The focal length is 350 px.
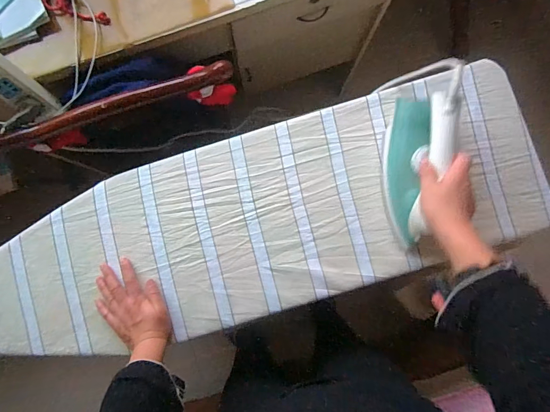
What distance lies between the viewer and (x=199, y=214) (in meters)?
0.597

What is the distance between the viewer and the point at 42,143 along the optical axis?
66.1 centimetres

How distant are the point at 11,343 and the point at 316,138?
0.653 m

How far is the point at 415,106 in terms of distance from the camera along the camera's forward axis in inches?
21.28

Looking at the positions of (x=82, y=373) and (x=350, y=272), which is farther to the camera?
(x=82, y=373)

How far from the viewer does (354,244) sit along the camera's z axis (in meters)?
0.592

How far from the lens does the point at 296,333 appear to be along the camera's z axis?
928mm

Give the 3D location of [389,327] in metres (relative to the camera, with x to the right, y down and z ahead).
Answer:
(0.272, 0.291, 0.845)

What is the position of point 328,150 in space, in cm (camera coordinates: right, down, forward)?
(9.0, -9.5, 60.1)

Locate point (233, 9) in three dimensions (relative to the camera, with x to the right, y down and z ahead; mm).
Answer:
(-74, -341, 605)

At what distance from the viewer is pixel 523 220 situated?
23.27 inches

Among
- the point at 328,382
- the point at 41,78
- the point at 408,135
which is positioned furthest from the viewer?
the point at 328,382

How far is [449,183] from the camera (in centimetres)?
45.1

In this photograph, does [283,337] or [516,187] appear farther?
[283,337]

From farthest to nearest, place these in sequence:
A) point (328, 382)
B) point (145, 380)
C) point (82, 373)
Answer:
1. point (82, 373)
2. point (328, 382)
3. point (145, 380)

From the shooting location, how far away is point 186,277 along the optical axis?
0.594 m

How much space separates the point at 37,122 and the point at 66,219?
18.8 centimetres

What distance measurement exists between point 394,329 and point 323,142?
50.5 centimetres

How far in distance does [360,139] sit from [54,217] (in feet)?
1.820

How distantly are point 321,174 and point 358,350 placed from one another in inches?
19.87

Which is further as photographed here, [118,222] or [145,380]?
[118,222]

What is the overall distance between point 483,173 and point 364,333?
481 mm

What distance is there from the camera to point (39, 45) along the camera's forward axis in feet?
1.989
